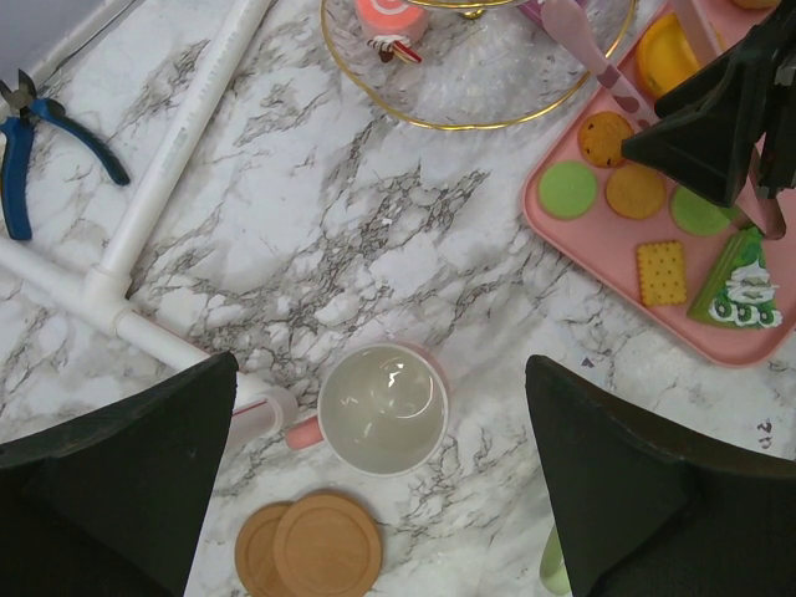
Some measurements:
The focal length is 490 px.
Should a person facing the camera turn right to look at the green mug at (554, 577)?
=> no
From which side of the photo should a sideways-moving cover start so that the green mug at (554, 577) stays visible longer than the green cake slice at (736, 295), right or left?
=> right
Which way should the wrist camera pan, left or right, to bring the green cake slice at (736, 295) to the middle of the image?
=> right
